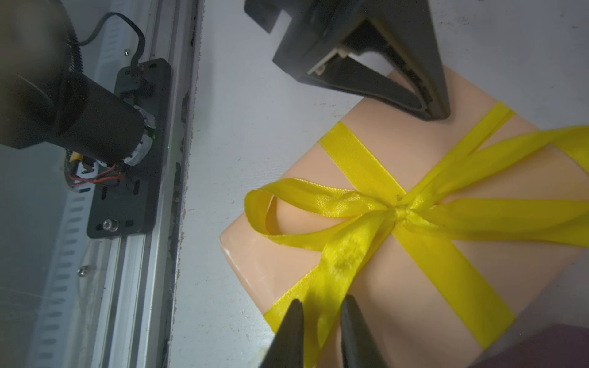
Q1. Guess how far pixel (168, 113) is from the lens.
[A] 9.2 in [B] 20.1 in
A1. [A]

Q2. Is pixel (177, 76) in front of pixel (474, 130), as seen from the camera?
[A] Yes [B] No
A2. [B]

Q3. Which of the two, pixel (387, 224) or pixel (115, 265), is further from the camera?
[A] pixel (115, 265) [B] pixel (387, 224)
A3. [A]

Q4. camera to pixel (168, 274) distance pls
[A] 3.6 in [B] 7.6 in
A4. [B]

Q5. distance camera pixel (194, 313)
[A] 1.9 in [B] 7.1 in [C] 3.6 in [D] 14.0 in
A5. [B]

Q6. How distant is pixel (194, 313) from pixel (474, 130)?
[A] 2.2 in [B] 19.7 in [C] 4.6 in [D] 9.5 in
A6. [D]

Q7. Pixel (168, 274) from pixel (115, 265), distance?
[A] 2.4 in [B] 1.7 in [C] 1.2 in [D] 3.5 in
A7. [A]

